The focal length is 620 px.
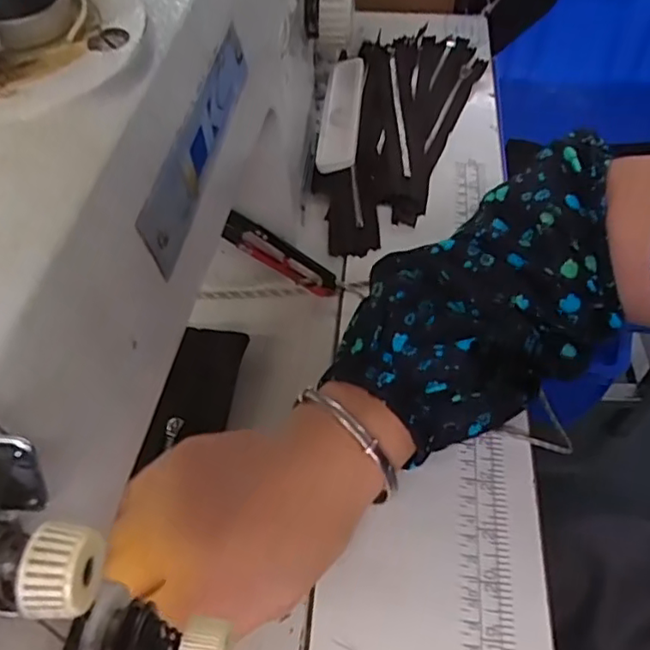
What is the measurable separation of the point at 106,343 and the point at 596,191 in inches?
11.07

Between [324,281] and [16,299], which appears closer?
[16,299]

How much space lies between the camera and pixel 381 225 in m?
0.434

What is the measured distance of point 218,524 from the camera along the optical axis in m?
0.260

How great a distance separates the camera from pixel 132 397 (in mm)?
170

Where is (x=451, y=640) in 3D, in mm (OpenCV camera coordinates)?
(58, 145, 285)

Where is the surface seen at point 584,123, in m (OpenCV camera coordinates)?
(0.437, -0.338, 1.041)

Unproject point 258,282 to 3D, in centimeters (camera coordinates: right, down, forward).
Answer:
(-4.3, -2.7, 39.9)

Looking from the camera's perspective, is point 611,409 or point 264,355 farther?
point 611,409

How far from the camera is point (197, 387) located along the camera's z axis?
1.151 feet

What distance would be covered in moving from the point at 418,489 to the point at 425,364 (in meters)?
0.079

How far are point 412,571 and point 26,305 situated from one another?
237 millimetres

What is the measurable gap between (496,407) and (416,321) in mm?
61

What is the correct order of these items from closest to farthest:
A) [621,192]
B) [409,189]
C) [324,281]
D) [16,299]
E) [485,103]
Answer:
[16,299] → [621,192] → [324,281] → [409,189] → [485,103]

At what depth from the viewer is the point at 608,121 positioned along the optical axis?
39.73 inches

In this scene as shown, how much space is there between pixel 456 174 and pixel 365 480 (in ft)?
0.891

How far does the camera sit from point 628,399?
1026mm

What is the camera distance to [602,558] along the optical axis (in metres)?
0.451

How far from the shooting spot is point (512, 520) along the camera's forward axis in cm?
31.8

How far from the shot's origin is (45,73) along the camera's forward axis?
162mm

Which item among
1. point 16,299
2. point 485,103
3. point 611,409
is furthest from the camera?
point 611,409

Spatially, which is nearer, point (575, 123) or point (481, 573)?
point (481, 573)

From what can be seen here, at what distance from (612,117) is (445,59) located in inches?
24.31
